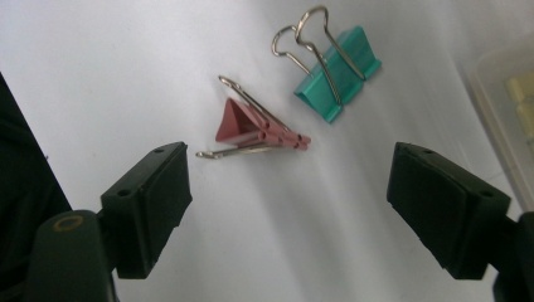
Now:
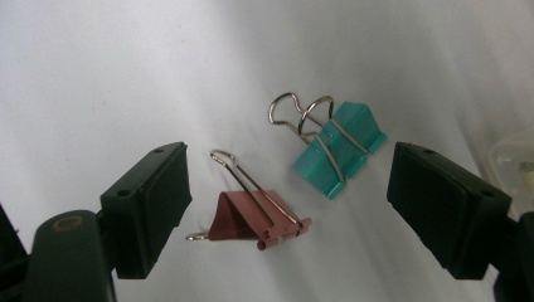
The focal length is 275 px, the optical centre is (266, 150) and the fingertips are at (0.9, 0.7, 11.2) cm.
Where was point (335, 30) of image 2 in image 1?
out of view
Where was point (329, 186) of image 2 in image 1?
[327, 111]
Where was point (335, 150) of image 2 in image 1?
[333, 73]
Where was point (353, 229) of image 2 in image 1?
[350, 153]
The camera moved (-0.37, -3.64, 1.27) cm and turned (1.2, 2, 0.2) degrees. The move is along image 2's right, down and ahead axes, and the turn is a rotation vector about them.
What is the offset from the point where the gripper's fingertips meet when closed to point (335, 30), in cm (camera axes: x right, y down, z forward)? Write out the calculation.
Match in image 1: out of view, so can't triangulate
Depth by eye ~ 13.8 cm
Right of the camera = (x - centre x) * depth / focal length = (335 - 266) * 13.8 / 275 = 3.5 cm
Down from the camera = (y - centre y) * depth / focal length = (30 - 150) * 13.8 / 275 = -6.0 cm
Offset = (right, down, depth) - fingertips = (3.5, -6.0, 13.8) - (0.9, 0.7, 11.2) = (2.6, -6.7, 2.6) cm
Between the fingers? no
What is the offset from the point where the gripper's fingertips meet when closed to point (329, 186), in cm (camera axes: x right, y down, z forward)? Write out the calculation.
Match in image 1: (327, 111)
Lens distortion: small
With the camera's turn undone = (327, 111) rotated by (-1.2, -2, -0.2) degrees = (317, 117)
Shift in y = 117 - 186 = -69 px
Pixels from centre = 117 - 150 = -33 px
Depth = (focal length * move down - pixels from centre * move ahead) / shift = (275 * (-3.64) - (-33) * 1.27) / (-69) = (-1001 - (-41.91)) / (-69) = -959.09 / (-69) = 13.9 cm
Right of the camera = (x - centre x) * depth / focal length = (329 - 266) * 13.9 / 275 = 3.2 cm
Down from the camera = (y - centre y) * depth / focal length = (186 - 150) * 13.9 / 275 = 1.8 cm
Offset = (right, down, depth) - fingertips = (3.2, 1.8, 13.9) - (0.9, 0.7, 11.2) = (2.3, 1.1, 2.7) cm
Between the fingers? no
